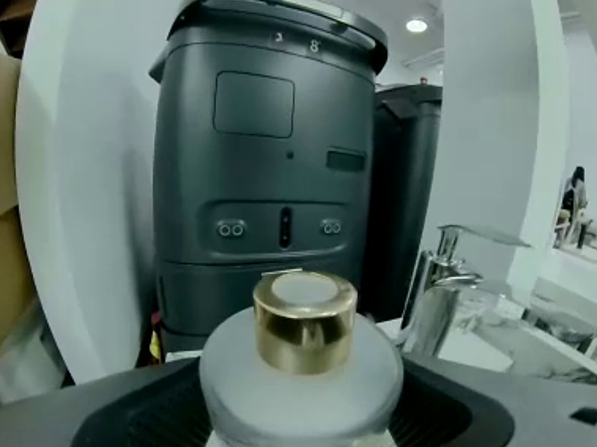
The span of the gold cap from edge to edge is 26 mm.
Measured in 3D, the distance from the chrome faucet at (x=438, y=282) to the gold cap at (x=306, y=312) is 156 mm.
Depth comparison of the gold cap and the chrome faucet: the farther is the chrome faucet.
